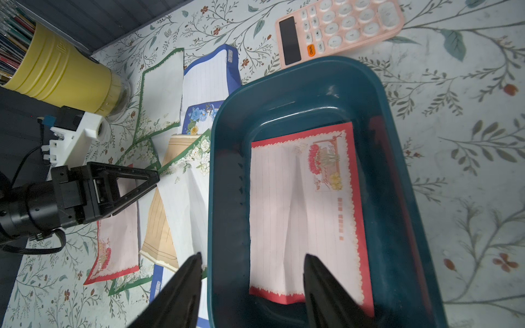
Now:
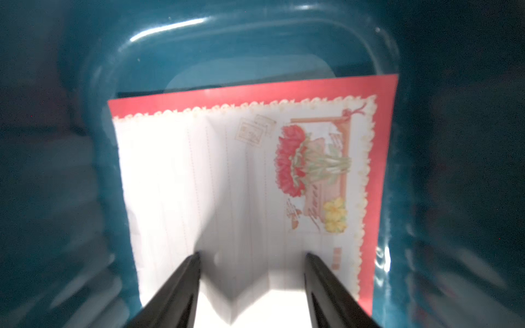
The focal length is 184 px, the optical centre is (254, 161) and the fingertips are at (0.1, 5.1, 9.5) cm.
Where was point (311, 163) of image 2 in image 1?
[322, 158]
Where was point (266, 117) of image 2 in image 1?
[304, 143]
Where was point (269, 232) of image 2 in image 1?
[306, 192]
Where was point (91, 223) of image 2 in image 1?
[238, 183]
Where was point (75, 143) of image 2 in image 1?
[238, 156]
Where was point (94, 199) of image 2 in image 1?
[240, 175]
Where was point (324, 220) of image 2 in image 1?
[331, 184]
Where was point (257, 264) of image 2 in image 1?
[300, 207]
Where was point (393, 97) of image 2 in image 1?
[352, 129]
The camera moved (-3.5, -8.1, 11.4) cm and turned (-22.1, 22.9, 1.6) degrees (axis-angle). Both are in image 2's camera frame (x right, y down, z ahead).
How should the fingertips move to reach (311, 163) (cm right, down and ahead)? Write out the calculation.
Same point in image 1: (322, 158)
Lens distortion: small
Corrected for the turn = (322, 158) rotated by (22.1, -22.9, -1.6) degrees = (246, 84)
Shift in y = 84 − 163 = -79 px
Pixels from centre = 84 − 161 = -77 px
Depth = (focal length × move down − pixels from centre × move ahead) ÷ shift = (184 × (-8.1) − (-77) × 11.4) ÷ (-79) = (-1490.4 − (-877.8)) ÷ (-79) = -612.6 ÷ (-79) = 7.8 cm
Right of the camera = (x − centre x) × depth ÷ focal length = (311 − 254) × 7.8 ÷ 184 = 2.4 cm
Down from the camera = (y − centre y) × depth ÷ focal length = (163 − 161) × 7.8 ÷ 184 = 0.1 cm
From the fingertips = (right, down, depth) − fingertips = (2.4, 0.1, 7.8) − (0.1, 5.1, 9.5) = (2.3, -5.0, -1.7) cm
Between the fingers? no
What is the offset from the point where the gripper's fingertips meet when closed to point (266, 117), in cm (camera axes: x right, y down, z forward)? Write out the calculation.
Same point in image 1: (304, 143)
Lens distortion: small
Corrected for the turn = (304, 143) rotated by (22.1, -22.9, -1.6) degrees = (228, 65)
Shift in y = 65 − 117 = -52 px
Pixels from centre = 65 − 161 = -96 px
Depth = (focal length × move down − pixels from centre × move ahead) ÷ shift = (184 × (-8.1) − (-96) × 11.4) ÷ (-52) = (-1490.4 − (-1094.4)) ÷ (-52) = -396 ÷ (-52) = 7.6 cm
Right of the camera = (x − centre x) × depth ÷ focal length = (266 − 254) × 7.6 ÷ 184 = 0.5 cm
Down from the camera = (y − centre y) × depth ÷ focal length = (117 − 161) × 7.6 ÷ 184 = -1.8 cm
From the fingertips = (right, down, depth) − fingertips = (0.5, -1.8, 7.6) − (0.1, 5.1, 9.5) = (0.4, -6.9, -1.9) cm
Between the fingers? no
